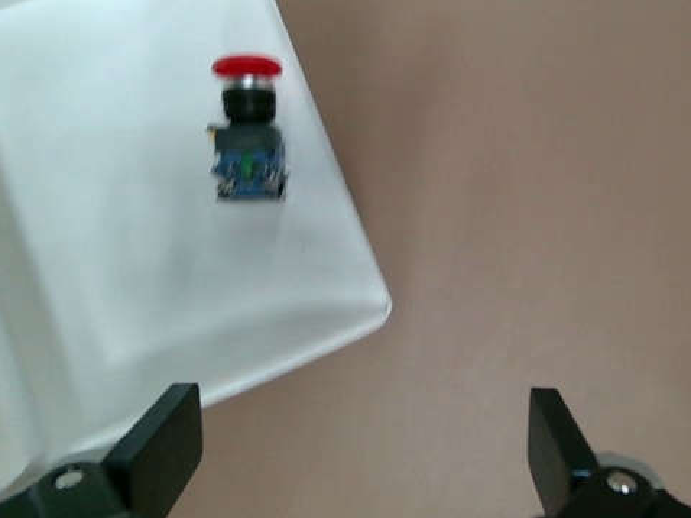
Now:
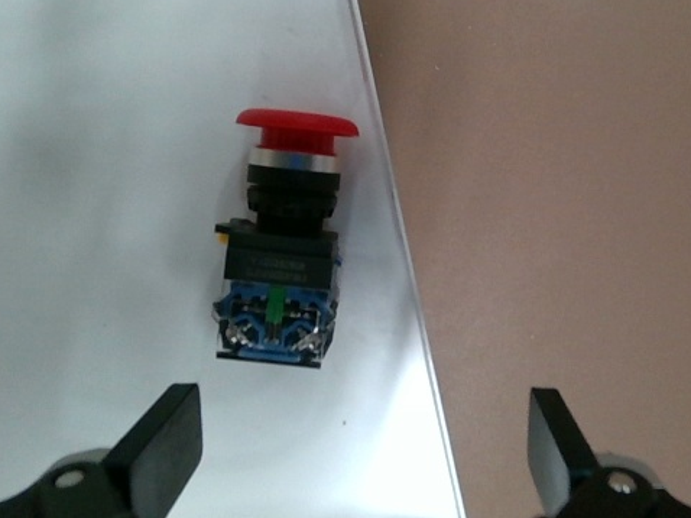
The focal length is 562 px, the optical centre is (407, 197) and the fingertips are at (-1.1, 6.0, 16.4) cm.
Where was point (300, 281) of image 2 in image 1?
[259, 148]
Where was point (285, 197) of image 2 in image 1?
[243, 104]
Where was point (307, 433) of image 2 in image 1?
[282, 258]
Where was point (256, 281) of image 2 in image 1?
[234, 152]
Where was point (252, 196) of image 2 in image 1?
[225, 107]
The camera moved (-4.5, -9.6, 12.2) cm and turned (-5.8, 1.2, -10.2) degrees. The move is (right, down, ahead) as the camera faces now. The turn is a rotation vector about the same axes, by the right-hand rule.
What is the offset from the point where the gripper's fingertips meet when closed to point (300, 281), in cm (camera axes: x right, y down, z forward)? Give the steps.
Same point in image 1: (259, 148)
Lens distortion: small
Without the rotation = (259, 148) rotated by (5.8, -1.2, 10.2) degrees = (260, 63)
Disparity in y = 63 - 281 = -218 px
Pixels from centre = 63 - 197 = -134 px
Depth = (focal length * move down - pixels from centre * move ahead) / disparity = (562 * (-9.6) - (-134) * 12.2) / (-218) = (-5395.2 - (-1634.8)) / (-218) = -3760.4 / (-218) = 17.2 cm
Right of the camera = (x - centre x) * depth / focal length = (300 - 407) * 17.2 / 562 = -3.3 cm
Down from the camera = (y - centre y) * depth / focal length = (281 - 197) * 17.2 / 562 = 2.6 cm
From the fingertips = (right, down, depth) - fingertips = (-3.3, 2.6, 17.2) - (-1.1, 6.0, 16.4) = (-2.2, -3.4, 0.8) cm
Between the fingers? no
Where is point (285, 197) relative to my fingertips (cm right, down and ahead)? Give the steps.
Same point in image 1: (243, 104)
Lens distortion: small
Without the rotation = (243, 104) rotated by (5.8, -1.2, 10.2) degrees = (251, 14)
Disparity in y = 14 - 197 = -183 px
Pixels from centre = 14 - 197 = -183 px
Depth = (focal length * move down - pixels from centre * move ahead) / disparity = (562 * (-9.6) - (-183) * 12.2) / (-183) = (-5395.2 - (-2232.6)) / (-183) = -3162.6 / (-183) = 17.3 cm
Right of the camera = (x - centre x) * depth / focal length = (285 - 407) * 17.3 / 562 = -3.8 cm
Down from the camera = (y - centre y) * depth / focal length = (197 - 197) * 17.3 / 562 = 0.0 cm
From the fingertips = (right, down, depth) - fingertips = (-3.8, 0.0, 17.3) - (-1.1, 6.0, 16.4) = (-2.7, -6.0, 0.9) cm
Between the fingers? no
